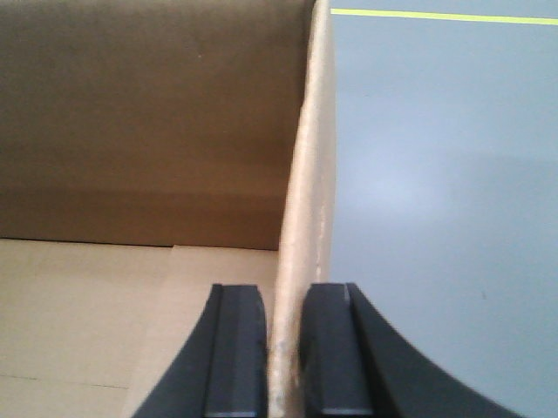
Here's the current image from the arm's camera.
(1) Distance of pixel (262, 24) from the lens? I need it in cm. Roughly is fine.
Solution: 17 cm
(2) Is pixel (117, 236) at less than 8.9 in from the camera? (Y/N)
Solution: N
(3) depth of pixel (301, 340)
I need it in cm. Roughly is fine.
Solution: 10 cm
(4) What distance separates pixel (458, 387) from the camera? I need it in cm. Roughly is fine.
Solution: 7 cm
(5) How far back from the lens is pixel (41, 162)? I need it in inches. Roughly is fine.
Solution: 12 in
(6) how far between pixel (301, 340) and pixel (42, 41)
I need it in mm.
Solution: 176 mm
